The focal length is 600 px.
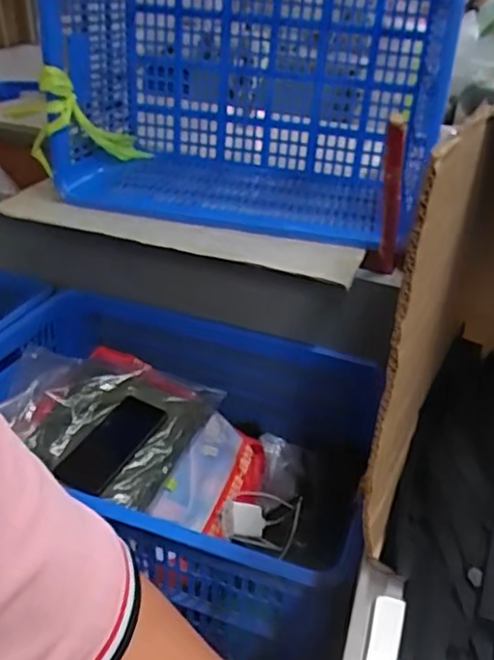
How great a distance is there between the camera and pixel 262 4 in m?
1.095

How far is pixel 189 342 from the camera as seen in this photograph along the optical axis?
1.028m

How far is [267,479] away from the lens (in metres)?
0.993

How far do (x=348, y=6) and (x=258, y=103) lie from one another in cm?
24.5

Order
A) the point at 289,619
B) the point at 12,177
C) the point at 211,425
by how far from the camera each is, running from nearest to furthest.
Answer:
the point at 289,619, the point at 211,425, the point at 12,177

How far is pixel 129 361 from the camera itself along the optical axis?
3.423ft

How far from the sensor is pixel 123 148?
114.1cm

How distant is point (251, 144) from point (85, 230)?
41.7 centimetres

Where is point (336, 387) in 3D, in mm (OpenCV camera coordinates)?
(144, 92, 968)

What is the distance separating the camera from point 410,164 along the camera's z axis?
1.049 metres

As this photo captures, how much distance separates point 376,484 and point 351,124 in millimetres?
896

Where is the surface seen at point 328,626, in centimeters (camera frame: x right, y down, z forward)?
(8.6, 30.9, 64.3)

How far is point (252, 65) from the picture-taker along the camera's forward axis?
111.8cm

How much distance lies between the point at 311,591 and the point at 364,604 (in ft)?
0.776

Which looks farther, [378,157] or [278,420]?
[378,157]

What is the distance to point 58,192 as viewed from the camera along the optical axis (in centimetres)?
101.8

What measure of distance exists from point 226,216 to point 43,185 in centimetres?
32.9

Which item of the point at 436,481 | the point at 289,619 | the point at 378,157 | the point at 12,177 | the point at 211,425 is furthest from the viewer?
the point at 12,177

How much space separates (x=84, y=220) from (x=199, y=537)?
54.6 cm

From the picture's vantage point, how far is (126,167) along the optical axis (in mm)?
1124

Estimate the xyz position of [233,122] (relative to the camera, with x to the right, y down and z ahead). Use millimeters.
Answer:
(-28, -418, 1187)

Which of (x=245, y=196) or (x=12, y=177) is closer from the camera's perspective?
(x=245, y=196)

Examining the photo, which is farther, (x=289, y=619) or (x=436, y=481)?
(x=289, y=619)
